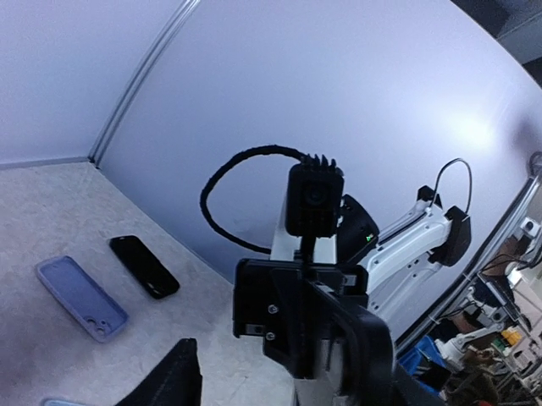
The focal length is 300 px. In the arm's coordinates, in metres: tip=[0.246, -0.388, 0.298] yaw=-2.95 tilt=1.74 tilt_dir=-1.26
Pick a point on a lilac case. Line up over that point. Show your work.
Lilac case: pixel (81, 296)
Where the gripper would land: below the image
Gap right in the image ≈ -0.147 m
Gap up in the image ≈ 0.237 m
Image right, in the arm's axes = (cos(yaw), sin(yaw)) = (cos(-2.95), sin(-2.95)) = (-0.982, -0.190)
Image up, in the arm's axes = (-sin(yaw), cos(yaw)) = (0.190, -0.982)
Move = gap right * image right + gap up * image up = -0.147 * (-0.982, -0.190) + 0.237 * (0.190, -0.982) = (0.189, -0.205) m
Target = tip + move = (0.246, -0.388) + (0.189, -0.205) = (0.435, -0.593) m
Length of the move = sqrt(0.189^2 + (-0.205)^2) = 0.279 m
Lined up to begin with (within 0.02 m)? 0.279 >= 0.02, so no
